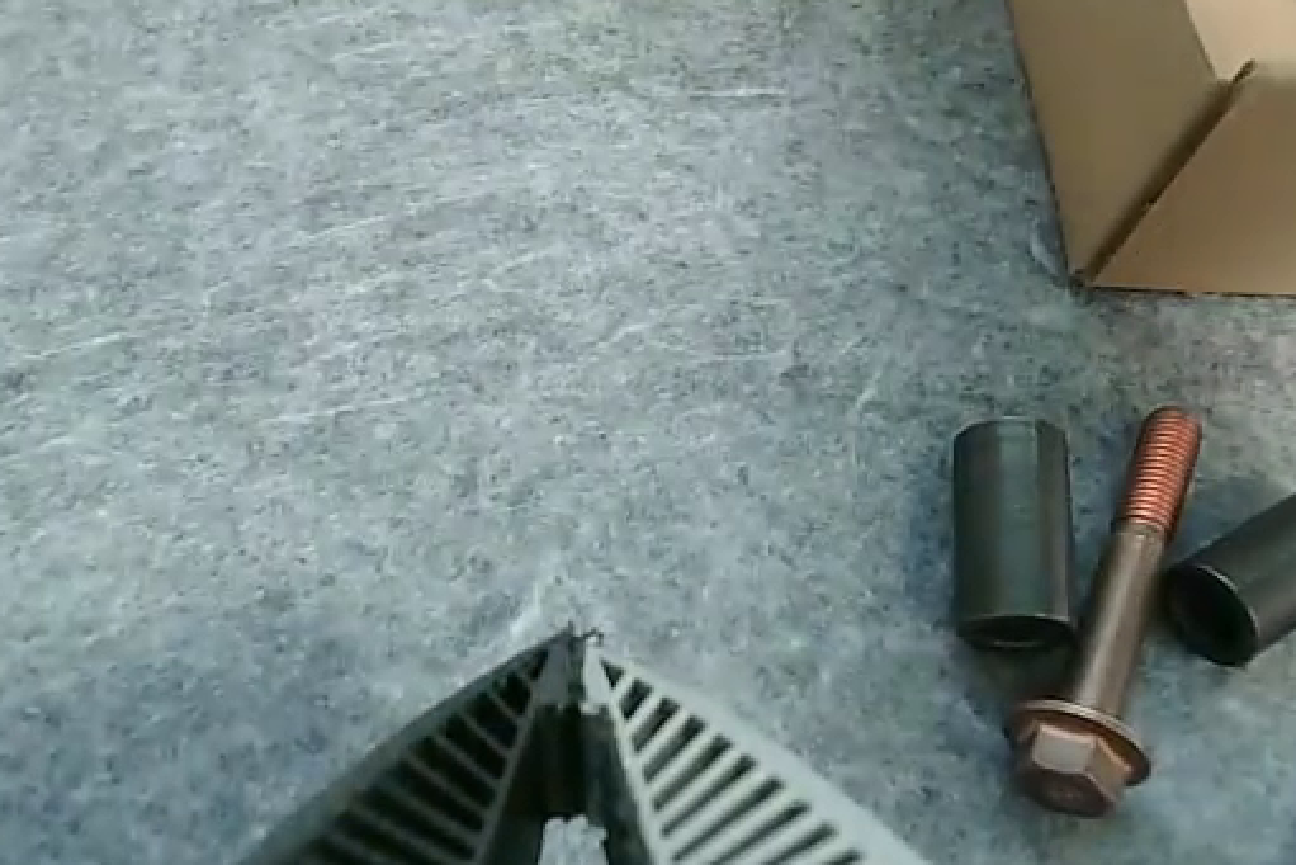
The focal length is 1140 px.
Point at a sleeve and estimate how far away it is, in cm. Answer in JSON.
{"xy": [1013, 528], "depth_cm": 17.3}
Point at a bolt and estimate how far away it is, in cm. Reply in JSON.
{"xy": [1104, 622], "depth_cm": 17.3}
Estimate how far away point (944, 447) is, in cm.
19.4
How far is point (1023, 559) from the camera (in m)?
0.17
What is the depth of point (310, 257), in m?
0.20
